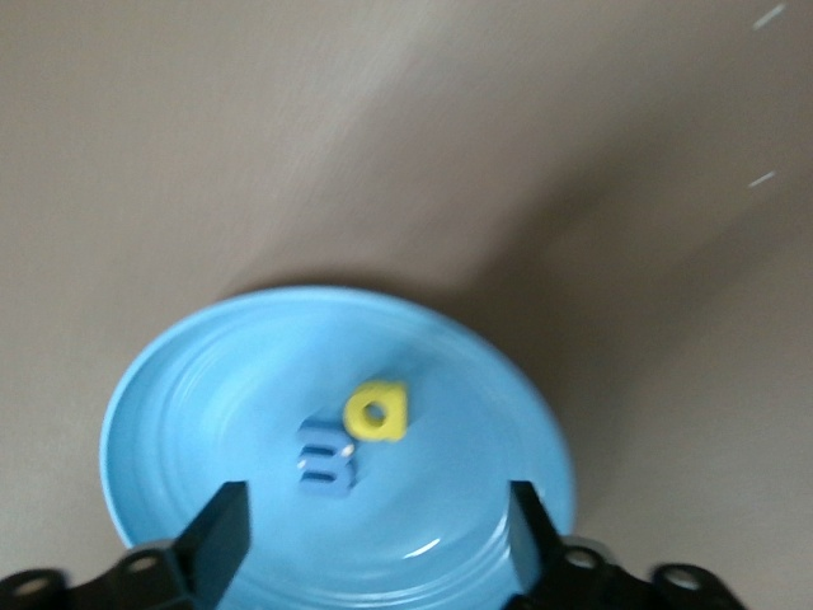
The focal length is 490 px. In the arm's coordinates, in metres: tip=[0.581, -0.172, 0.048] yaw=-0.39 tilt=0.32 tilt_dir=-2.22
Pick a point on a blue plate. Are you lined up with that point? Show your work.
Blue plate: at (167, 420)
Spot straight below the gripper: (393, 424)
Offset right in the image ≈ -0.098 m
Offset up in the image ≈ -0.004 m
Image right, in the arm's axes = (cos(yaw), sin(yaw)) = (cos(-0.39), sin(-0.39)) = (0.925, -0.380)
Image up, in the arm's axes = (-sin(yaw), cos(yaw)) = (0.380, 0.925)
Move = offset right · image right + offset up · image up = -0.098 · (0.925, -0.380) + (-0.004) · (0.380, 0.925) = (-0.092, 0.034) m
Target = tip + move = (0.581, -0.172) + (-0.092, 0.034) = (0.489, -0.138) m
Distance to move = √((-0.092)² + 0.034²) = 0.098 m
Lined up (within 0.02 m)? 0.098 ≥ 0.02, so no
